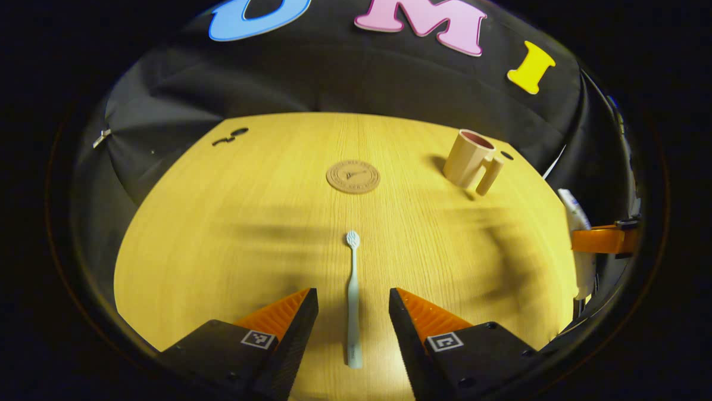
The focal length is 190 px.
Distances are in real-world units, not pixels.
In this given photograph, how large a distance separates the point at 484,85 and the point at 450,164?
388 millimetres

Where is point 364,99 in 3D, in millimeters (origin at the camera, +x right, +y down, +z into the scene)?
(23, -329, 475)

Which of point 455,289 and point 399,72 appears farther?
point 399,72

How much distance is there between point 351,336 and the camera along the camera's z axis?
0.135 metres

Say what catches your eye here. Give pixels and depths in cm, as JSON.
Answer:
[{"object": "toothbrush", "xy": [353, 298], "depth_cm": 16.8}, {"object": "desktop", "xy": [226, 239], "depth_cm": 20.0}, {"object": "coaster", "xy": [352, 176], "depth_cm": 30.7}]

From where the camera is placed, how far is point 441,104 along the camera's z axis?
482 millimetres

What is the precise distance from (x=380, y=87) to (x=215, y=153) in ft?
1.509

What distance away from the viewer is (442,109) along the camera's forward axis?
49.9 cm

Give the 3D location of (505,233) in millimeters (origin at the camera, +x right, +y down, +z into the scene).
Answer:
(254, 60, 248)

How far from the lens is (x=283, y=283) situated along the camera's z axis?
17.4 centimetres

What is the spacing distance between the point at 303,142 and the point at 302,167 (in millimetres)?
98

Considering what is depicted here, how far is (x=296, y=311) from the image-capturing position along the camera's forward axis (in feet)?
0.321

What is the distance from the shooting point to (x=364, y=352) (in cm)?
12.8

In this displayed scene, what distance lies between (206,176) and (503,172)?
0.712 metres

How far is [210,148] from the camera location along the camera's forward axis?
35.1 centimetres

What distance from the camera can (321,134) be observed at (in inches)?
16.28

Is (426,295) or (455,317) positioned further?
(426,295)

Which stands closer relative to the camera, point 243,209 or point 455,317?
point 455,317
